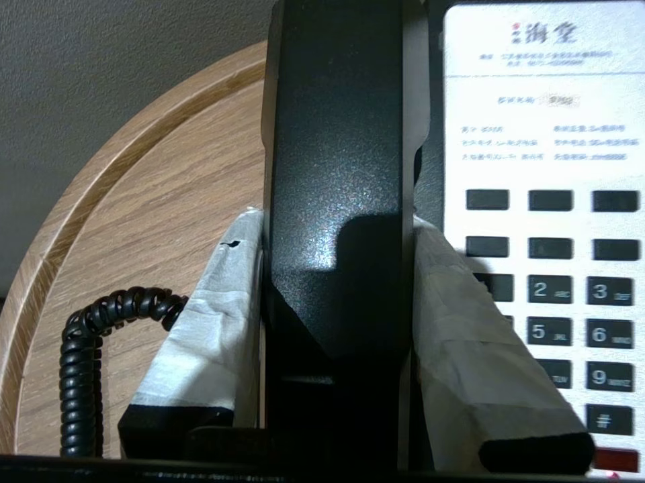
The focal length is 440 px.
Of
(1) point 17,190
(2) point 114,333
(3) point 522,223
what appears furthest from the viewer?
(1) point 17,190

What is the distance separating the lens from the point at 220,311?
0.077 metres

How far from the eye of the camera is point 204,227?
0.219m

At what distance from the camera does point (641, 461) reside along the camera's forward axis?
158mm

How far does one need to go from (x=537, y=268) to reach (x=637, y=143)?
5.8cm

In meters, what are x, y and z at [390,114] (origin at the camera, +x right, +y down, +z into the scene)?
(0.016, -0.030, 0.102)

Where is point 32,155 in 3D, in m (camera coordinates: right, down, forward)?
(-0.263, -0.079, 0.374)

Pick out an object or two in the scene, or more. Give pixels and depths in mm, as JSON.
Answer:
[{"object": "keypad", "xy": [552, 267], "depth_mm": 162}, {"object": "handset", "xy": [336, 154], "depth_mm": 101}]

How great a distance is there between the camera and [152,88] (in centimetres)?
35.8

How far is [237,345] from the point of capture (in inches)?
2.81

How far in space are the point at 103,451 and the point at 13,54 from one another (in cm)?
25.7

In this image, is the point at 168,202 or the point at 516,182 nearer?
the point at 516,182

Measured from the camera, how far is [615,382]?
160mm

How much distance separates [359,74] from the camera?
0.343ft

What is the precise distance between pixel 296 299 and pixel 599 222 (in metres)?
0.127

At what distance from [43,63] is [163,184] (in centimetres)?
15.8

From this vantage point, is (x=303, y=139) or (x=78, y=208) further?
(x=78, y=208)

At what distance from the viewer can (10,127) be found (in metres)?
0.329
